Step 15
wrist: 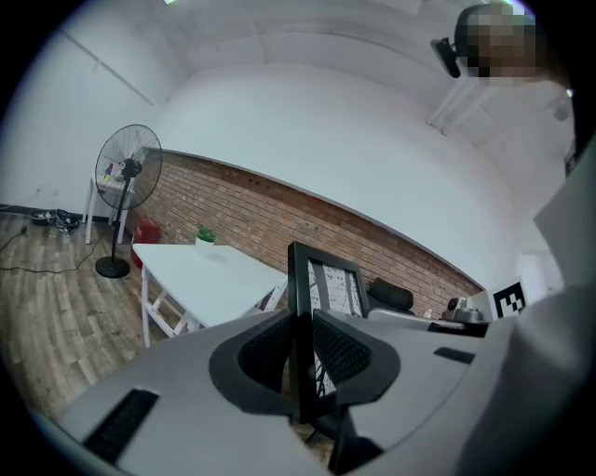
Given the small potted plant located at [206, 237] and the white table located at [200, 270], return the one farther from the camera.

The small potted plant.

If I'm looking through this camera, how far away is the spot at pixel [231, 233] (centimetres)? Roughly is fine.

120 cm.

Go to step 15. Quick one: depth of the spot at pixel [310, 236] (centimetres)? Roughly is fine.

114 cm.

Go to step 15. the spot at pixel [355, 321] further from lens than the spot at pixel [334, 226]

Nope.

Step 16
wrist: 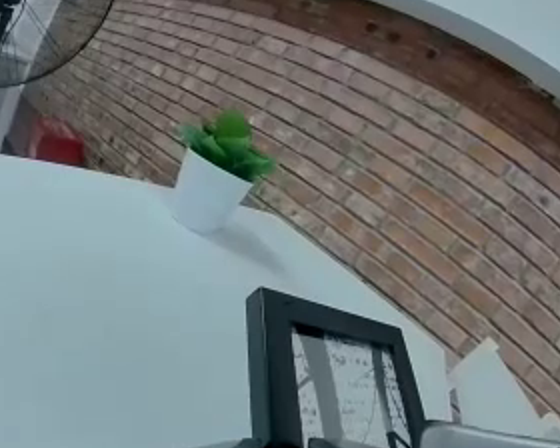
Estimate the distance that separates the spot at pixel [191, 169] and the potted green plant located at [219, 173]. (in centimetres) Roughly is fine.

4 cm.

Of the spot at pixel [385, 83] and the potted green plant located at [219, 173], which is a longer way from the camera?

The spot at pixel [385, 83].

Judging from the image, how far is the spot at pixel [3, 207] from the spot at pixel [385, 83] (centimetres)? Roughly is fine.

87 cm.

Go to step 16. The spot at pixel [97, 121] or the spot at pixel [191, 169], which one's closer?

The spot at pixel [191, 169].

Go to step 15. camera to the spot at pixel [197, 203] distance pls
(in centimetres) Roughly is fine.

126 cm.

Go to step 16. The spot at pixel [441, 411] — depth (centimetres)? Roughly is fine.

34 cm.

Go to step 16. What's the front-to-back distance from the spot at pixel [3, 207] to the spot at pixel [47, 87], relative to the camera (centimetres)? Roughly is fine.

142 cm.

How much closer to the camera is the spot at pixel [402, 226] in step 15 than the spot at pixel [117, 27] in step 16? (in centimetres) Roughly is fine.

43 cm.

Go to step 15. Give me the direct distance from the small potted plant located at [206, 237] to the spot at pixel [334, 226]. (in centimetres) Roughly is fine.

92 cm.

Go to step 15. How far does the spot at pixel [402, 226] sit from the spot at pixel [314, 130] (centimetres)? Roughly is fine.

106 cm.

